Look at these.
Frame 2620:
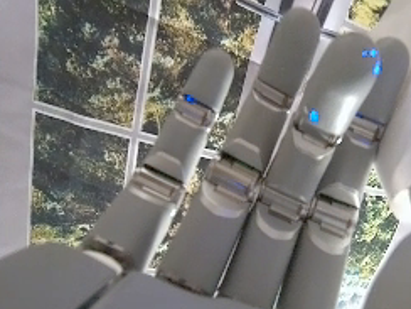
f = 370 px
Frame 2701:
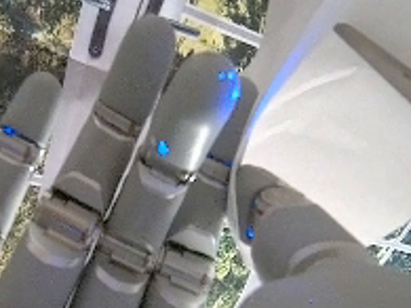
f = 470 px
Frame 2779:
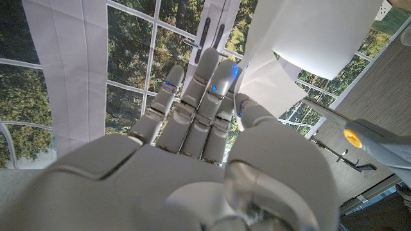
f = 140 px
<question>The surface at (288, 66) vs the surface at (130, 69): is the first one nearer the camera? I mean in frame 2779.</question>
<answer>no</answer>
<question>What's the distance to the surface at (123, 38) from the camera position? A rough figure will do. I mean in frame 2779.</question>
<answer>16 in</answer>
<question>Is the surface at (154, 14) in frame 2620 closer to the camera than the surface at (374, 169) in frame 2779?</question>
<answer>yes</answer>
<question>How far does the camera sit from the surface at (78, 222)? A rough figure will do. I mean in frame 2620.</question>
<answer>23 in</answer>
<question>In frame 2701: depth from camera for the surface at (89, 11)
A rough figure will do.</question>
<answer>19 in</answer>
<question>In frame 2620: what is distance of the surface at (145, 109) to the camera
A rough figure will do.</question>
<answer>20 in</answer>
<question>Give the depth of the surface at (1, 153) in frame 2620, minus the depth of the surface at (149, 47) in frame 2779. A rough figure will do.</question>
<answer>5 in</answer>
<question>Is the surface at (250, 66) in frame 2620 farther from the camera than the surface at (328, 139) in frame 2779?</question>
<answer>no</answer>
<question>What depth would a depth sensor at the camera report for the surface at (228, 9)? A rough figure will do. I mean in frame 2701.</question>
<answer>21 in</answer>
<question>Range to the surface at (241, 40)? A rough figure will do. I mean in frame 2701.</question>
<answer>21 in</answer>
